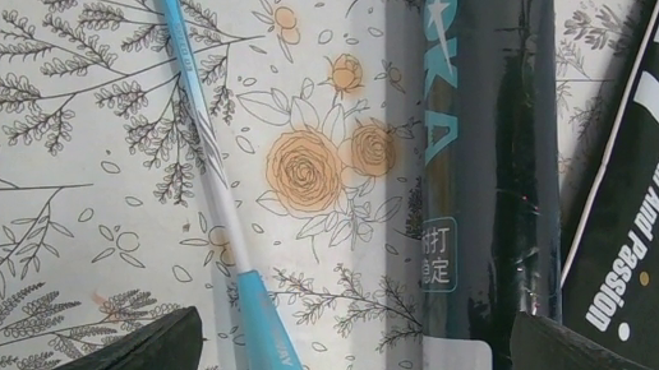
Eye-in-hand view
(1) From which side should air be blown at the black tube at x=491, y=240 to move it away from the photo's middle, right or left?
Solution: left
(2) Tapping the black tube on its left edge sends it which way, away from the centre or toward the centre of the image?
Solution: away from the centre
